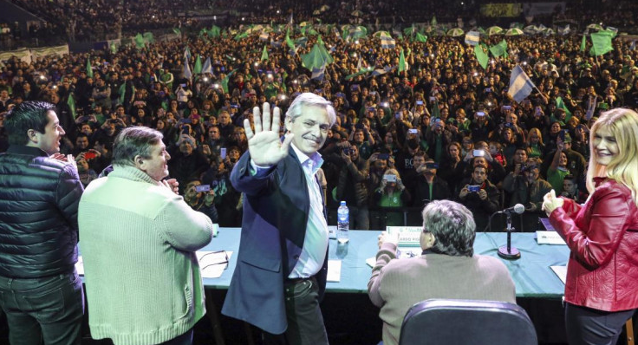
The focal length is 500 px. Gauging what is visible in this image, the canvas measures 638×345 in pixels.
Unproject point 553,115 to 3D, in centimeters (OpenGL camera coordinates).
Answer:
(375, 91, -796)

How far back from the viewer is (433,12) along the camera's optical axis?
34621mm

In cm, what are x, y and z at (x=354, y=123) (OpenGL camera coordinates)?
(55, 77, -787)

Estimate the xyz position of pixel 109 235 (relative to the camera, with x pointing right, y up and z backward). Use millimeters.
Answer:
(-819, -246, -1964)

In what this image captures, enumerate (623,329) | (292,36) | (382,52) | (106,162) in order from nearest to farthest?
(623,329) → (106,162) → (382,52) → (292,36)

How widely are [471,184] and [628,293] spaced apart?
300 cm

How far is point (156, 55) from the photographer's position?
1647 centimetres

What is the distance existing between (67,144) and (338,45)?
11674mm

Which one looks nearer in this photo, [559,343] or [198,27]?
[559,343]

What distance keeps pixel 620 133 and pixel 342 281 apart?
1.59m

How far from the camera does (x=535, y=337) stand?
5.05ft

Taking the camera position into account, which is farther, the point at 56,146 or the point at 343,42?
the point at 343,42

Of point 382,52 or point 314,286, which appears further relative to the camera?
point 382,52

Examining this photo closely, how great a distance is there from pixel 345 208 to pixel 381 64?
391 inches

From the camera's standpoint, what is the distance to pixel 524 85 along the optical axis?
7134 millimetres

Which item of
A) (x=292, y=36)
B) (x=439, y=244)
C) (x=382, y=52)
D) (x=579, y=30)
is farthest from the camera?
(x=579, y=30)

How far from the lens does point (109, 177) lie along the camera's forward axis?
2017 millimetres

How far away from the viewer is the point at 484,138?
303 inches

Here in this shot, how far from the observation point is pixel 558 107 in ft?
27.2

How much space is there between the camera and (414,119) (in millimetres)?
8490

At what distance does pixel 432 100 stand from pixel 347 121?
2.29 meters

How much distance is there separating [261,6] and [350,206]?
3421 cm

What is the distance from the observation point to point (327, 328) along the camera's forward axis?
365 centimetres
